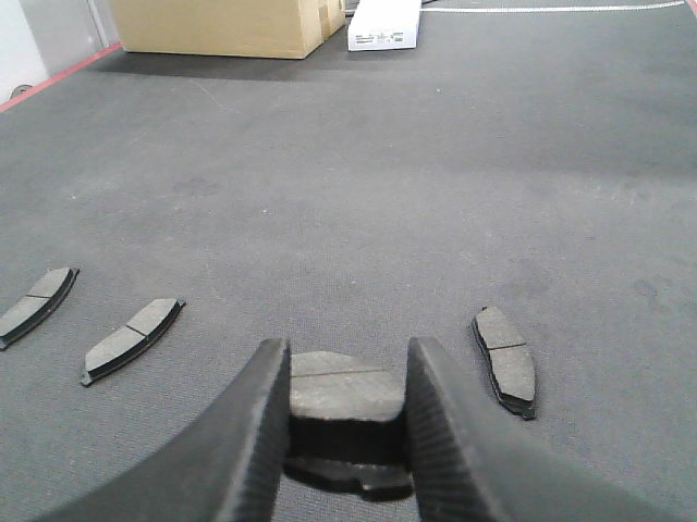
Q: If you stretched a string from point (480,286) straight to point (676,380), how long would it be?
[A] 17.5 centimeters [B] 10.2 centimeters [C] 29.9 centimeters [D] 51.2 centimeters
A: A
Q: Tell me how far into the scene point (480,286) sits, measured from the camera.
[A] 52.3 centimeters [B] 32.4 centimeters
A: A
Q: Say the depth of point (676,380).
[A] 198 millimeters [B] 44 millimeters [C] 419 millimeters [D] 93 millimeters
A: C
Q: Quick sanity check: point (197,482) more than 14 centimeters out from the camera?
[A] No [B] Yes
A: A
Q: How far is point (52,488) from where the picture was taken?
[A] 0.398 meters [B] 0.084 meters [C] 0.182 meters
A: A
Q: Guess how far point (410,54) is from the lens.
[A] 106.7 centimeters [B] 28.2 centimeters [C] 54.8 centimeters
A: A
